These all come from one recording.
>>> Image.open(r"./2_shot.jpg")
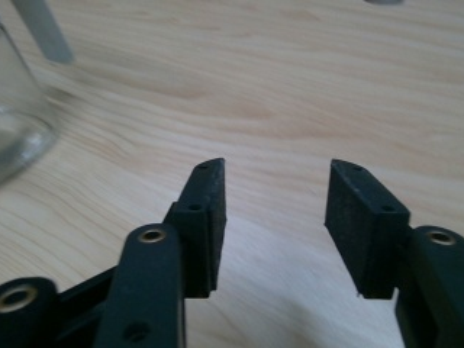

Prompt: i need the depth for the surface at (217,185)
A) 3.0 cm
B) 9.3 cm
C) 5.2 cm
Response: B

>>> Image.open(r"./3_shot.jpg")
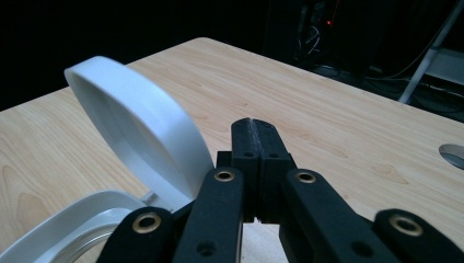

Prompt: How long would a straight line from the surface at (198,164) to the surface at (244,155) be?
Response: 1.8 cm

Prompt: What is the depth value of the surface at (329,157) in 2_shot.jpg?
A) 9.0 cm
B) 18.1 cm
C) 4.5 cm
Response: B

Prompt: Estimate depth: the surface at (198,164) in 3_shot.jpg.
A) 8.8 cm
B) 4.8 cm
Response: A

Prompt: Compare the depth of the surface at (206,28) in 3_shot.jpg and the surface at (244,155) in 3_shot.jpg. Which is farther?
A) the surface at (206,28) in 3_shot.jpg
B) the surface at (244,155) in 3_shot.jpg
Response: A

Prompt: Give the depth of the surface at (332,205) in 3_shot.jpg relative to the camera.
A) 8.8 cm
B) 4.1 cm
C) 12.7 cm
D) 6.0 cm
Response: D

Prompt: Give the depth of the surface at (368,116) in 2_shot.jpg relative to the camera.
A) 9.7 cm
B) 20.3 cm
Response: B

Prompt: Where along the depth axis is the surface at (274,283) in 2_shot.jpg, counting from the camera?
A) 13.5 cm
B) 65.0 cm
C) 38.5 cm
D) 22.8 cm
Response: A

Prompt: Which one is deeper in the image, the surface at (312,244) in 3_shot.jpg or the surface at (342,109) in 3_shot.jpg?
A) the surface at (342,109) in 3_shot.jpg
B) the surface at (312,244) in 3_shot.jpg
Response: A

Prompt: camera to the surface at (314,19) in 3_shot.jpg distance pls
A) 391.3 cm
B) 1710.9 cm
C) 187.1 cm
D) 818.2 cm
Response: C

